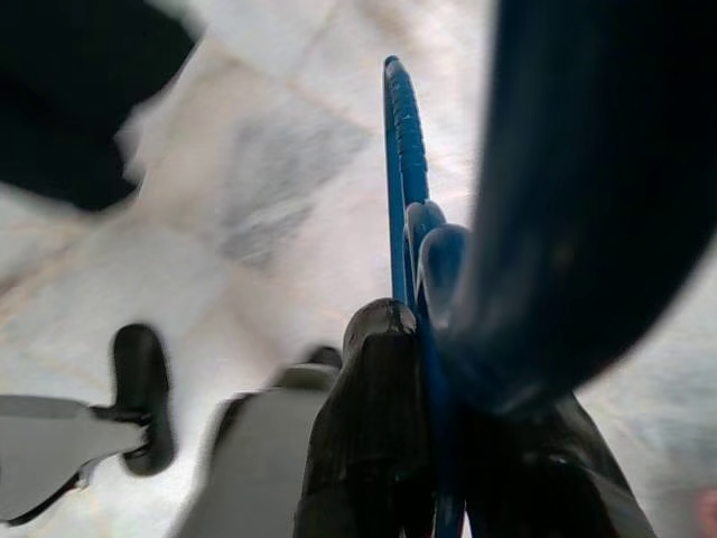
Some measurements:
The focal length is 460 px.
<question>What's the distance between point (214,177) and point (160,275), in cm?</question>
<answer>15.2</answer>
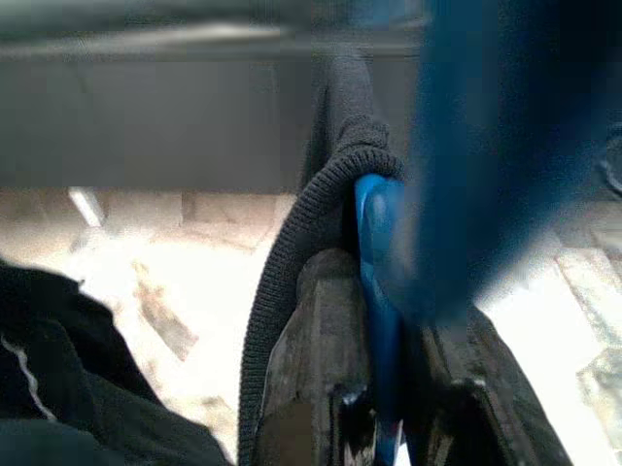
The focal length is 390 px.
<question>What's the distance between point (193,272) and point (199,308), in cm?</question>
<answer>12.1</answer>
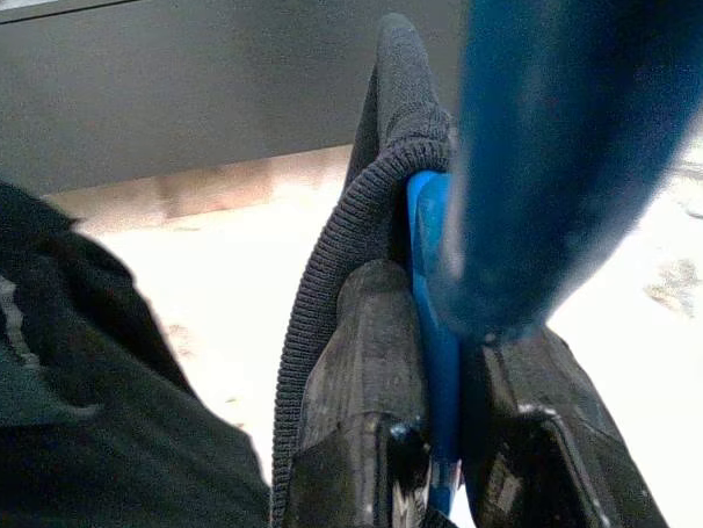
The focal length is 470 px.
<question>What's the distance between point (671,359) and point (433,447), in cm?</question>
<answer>94.8</answer>
